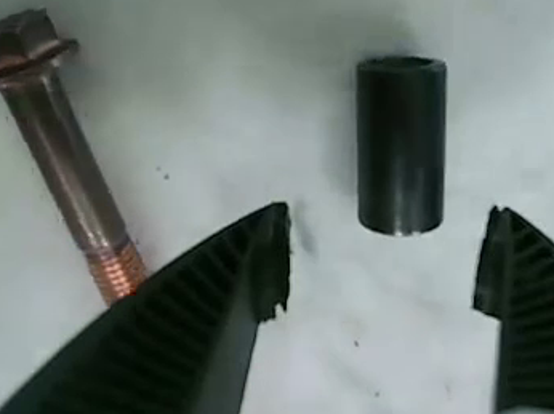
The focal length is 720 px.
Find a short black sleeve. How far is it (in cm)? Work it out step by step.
Location: (399, 143)
Edge pixels: (400, 56), (400, 235)
Apparent span = 235 - 56 = 179 px
Actual span ~ 3.5 cm
Depth = focal length * actual span / apparent span = 720 * 3.5 / 179 = 14.1 cm
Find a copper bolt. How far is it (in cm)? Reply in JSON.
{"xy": [53, 152], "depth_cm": 12.7}
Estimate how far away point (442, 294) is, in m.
0.162
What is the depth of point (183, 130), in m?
0.141
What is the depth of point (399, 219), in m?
0.138
